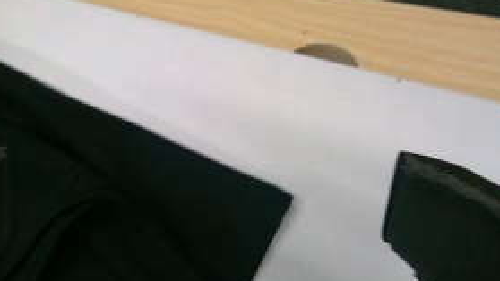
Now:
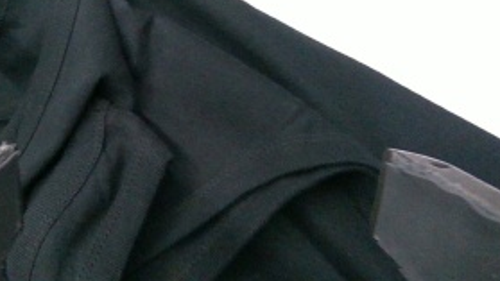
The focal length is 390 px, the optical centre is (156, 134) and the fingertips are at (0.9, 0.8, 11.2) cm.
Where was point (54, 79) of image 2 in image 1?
out of view
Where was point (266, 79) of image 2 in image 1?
[51, 147]
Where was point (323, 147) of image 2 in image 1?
[83, 190]
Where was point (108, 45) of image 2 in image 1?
out of view
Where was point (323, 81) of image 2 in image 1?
[98, 141]
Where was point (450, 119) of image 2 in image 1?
[189, 153]
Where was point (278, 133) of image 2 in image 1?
[59, 186]
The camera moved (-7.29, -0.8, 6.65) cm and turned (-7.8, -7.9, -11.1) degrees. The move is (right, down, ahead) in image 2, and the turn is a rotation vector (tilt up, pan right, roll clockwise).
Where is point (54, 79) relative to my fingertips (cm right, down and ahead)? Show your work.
Same point in image 1: out of view, so can't triangulate
Depth ≈ 18.7 cm
Right of the camera = (x - centre x) × depth / focal length = (54 - 156) × 18.7 / 390 = -4.9 cm
Down from the camera = (y - centre y) × depth / focal length = (79 - 134) × 18.7 / 390 = -2.6 cm
From the fingertips = (right, down, depth) - fingertips = (-4.9, -2.6, 18.7) - (0.9, 0.8, 11.2) = (-5.8, -3.4, 7.5) cm
Between the fingers? no
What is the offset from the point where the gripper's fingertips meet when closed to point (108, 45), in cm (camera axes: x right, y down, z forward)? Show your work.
Same point in image 1: out of view, so can't triangulate
Depth ≈ 18.0 cm
Right of the camera = (x - centre x) × depth / focal length = (108 - 156) × 18.0 / 390 = -2.2 cm
Down from the camera = (y - centre y) × depth / focal length = (45 - 134) × 18.0 / 390 = -4.1 cm
From the fingertips = (right, down, depth) - fingertips = (-2.2, -4.1, 18.0) - (0.9, 0.8, 11.2) = (-3.1, -4.9, 6.8) cm
Between the fingers? no
